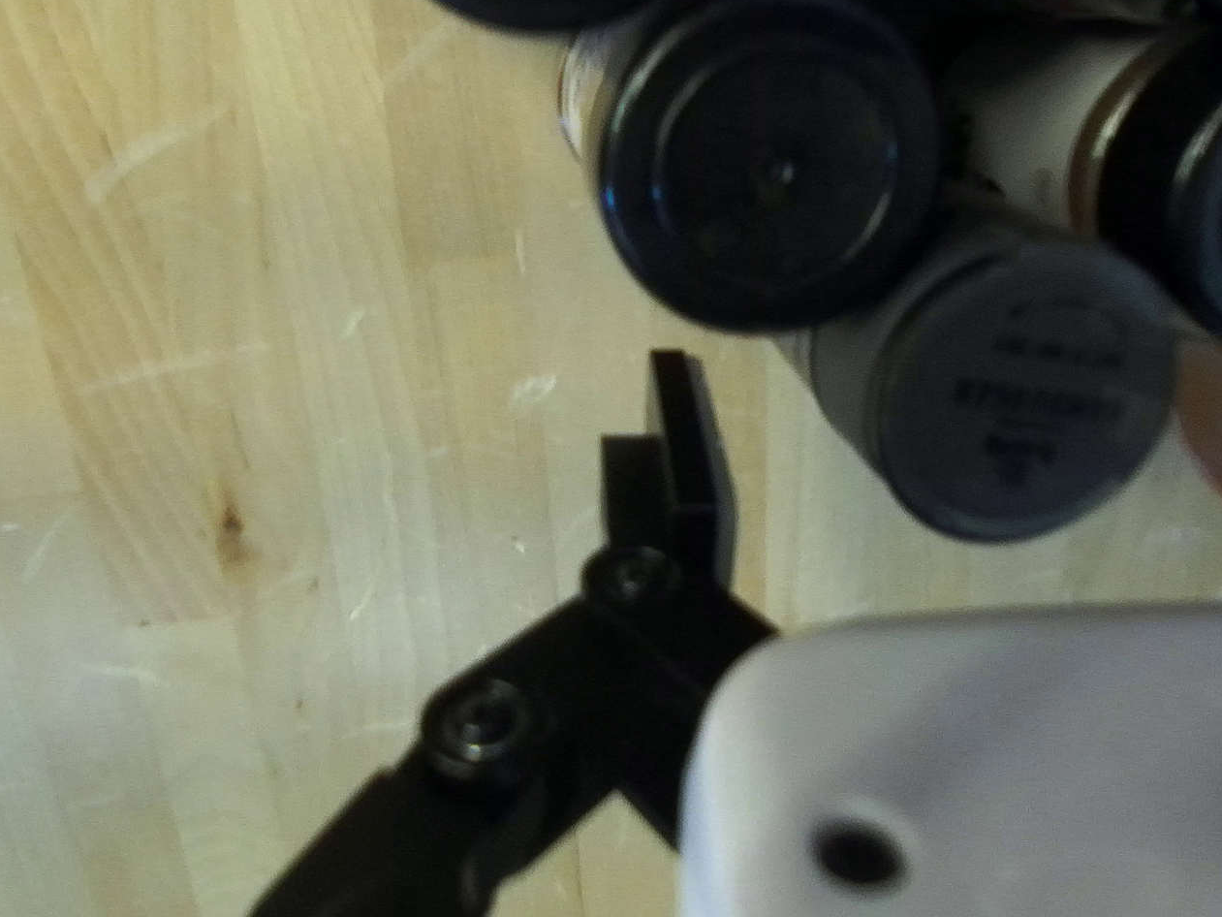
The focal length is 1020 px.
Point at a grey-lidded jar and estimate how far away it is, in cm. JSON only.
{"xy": [1040, 402], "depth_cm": 13.5}
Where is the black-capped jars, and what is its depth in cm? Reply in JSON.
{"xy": [767, 156], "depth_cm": 12.4}
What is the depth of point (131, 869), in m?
0.293
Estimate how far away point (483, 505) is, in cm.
26.1
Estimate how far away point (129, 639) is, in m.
0.266
